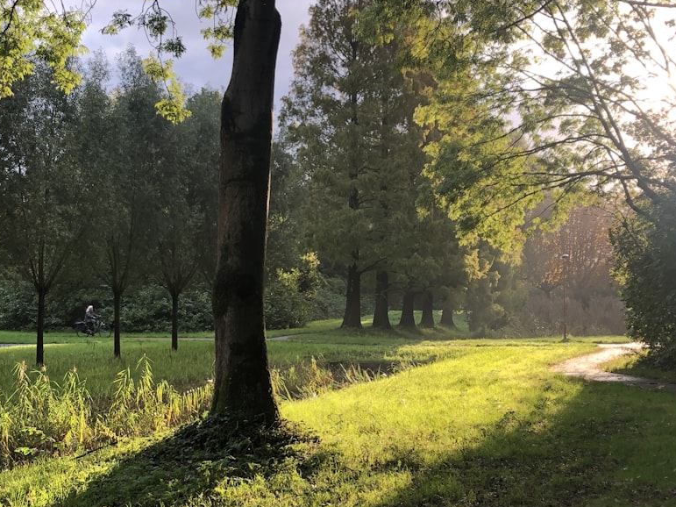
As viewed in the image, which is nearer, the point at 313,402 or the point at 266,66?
the point at 266,66

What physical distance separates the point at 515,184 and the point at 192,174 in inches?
356

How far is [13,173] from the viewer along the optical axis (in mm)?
11218

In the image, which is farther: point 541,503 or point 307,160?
point 307,160

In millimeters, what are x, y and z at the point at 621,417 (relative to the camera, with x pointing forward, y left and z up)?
(6445, -3440, -1986)

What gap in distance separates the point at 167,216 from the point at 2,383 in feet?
19.9

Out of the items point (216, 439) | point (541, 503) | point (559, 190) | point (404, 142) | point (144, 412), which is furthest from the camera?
point (404, 142)

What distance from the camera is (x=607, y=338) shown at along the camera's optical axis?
998 inches

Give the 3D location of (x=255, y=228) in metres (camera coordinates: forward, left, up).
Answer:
(5.69, 0.86, 0.26)

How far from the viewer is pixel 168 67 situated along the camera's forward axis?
9296 millimetres

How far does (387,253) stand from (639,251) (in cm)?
1254

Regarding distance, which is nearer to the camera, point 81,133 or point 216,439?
point 216,439

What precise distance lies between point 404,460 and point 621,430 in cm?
272

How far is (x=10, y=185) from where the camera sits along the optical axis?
11103 mm

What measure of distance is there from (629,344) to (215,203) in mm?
15522

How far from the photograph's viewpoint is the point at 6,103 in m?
11.0

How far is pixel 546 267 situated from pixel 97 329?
28.3 metres

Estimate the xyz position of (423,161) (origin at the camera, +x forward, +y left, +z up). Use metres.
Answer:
(23.48, -3.70, 3.92)

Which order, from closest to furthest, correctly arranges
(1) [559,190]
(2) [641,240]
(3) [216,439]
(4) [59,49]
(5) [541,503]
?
(5) [541,503] < (3) [216,439] < (4) [59,49] < (2) [641,240] < (1) [559,190]

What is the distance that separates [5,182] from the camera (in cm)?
1106

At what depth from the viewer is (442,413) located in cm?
666

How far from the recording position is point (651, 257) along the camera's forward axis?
10683 mm

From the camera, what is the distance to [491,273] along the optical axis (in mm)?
28632
